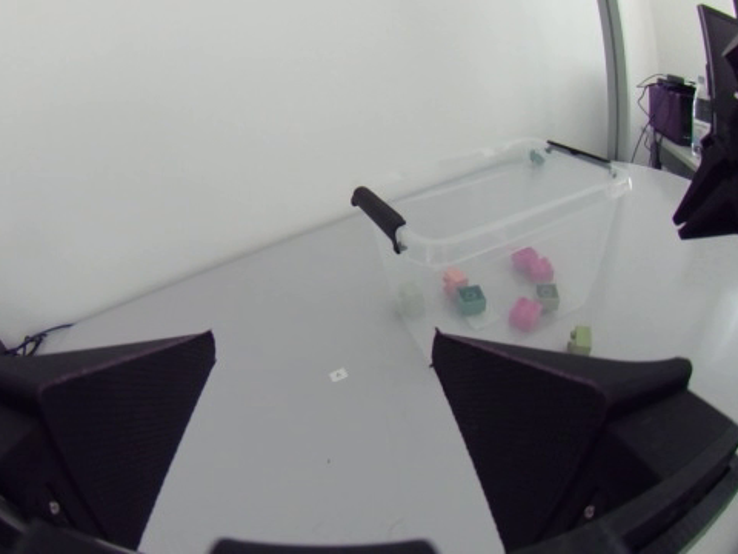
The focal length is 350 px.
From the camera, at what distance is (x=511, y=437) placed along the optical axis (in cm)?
6.8

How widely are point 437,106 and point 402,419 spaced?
2.169 feet

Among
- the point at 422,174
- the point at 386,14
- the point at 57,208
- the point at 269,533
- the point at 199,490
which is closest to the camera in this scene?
the point at 269,533

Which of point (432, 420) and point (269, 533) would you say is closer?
point (269, 533)

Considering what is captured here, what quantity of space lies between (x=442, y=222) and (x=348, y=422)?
262mm

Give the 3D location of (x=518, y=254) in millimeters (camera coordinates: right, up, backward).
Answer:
(130, 17, -283)

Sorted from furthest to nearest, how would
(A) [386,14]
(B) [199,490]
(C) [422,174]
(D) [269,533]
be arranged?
(A) [386,14] → (C) [422,174] → (B) [199,490] → (D) [269,533]

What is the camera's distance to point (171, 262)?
59.6 centimetres

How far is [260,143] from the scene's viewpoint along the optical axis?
1.897ft

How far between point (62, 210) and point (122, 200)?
5.04 inches

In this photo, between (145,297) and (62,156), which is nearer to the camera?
(62,156)

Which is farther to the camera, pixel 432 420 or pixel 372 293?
pixel 372 293

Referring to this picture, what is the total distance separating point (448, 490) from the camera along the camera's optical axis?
9.96 inches

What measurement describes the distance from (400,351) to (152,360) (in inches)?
13.78

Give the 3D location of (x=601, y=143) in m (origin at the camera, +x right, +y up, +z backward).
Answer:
(0.975, 0.507, -1.119)

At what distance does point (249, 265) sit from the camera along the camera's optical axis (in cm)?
62.7

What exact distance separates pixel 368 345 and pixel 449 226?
0.593ft

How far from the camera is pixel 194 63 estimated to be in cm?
45.4

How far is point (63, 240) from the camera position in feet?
1.524

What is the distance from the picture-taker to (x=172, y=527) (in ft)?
0.751

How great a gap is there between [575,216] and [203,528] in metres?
0.437

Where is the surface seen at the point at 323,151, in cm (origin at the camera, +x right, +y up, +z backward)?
(-8.5, 24.3, -64.2)

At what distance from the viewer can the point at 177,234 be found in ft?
1.898
